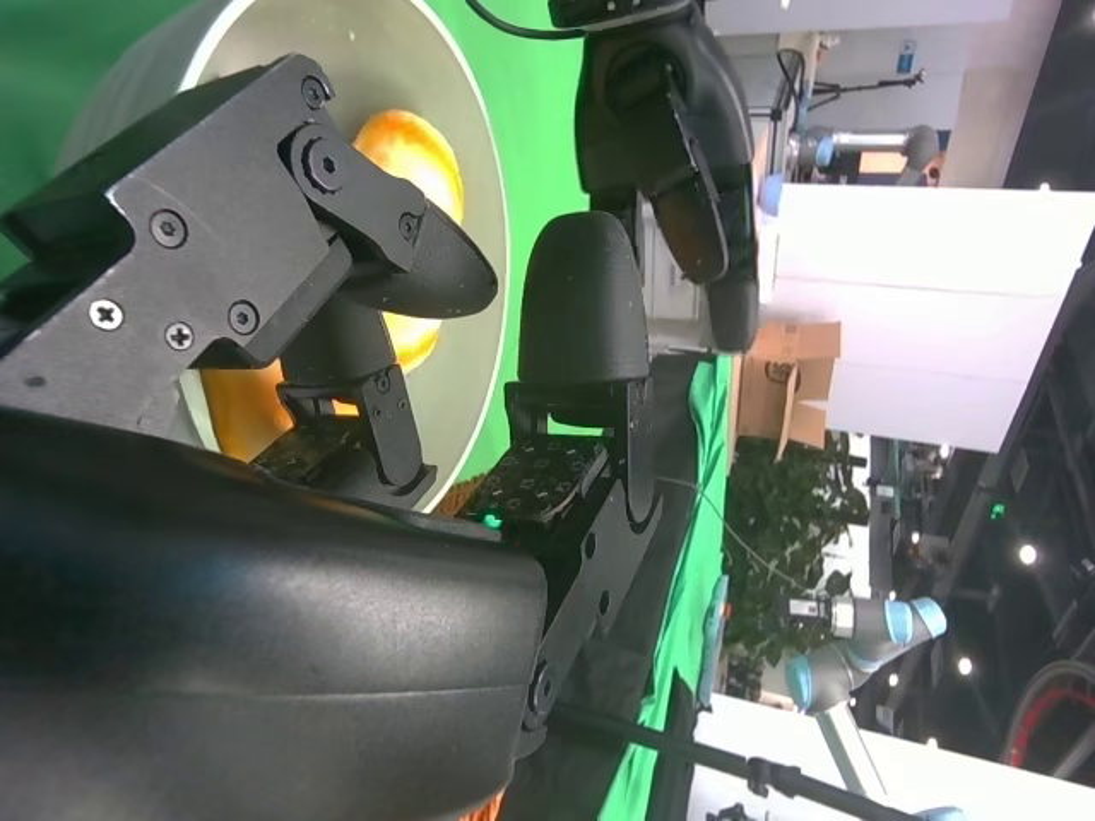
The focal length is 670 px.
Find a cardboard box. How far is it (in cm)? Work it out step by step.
Pixel: (789, 363)
Endpoints: (782, 454), (793, 323)
Apparent size = √((793 − 782)² + (454 − 323)²) = 131 px
Actual size ≈ 47.2 cm
Distance from the camera = focal length × actual size / apparent size = 670 × 47.2 / 131 = 241.4 cm
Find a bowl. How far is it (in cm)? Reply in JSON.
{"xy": [385, 52], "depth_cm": 24.9}
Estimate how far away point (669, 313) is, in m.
2.225
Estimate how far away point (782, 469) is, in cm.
419.0
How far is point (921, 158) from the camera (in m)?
2.296
